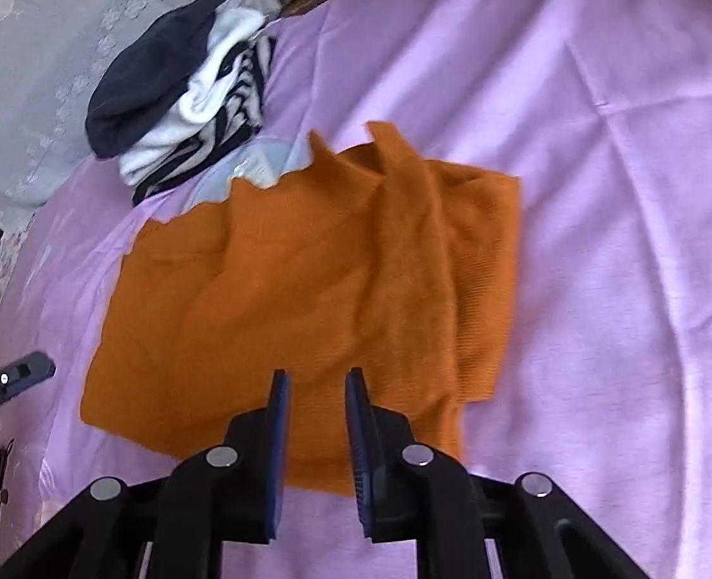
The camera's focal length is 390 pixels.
Point (x=206, y=515) closer than the folded orange garment located at (x=312, y=301)? Write 1 for yes and 0 for no. 1
Point (x=25, y=45) closer than point (x=311, y=471)? Write 1 for yes and 0 for no. 0
Point (x=74, y=459) closer than point (x=336, y=455)? Write 1 for yes and 0 for no. 0
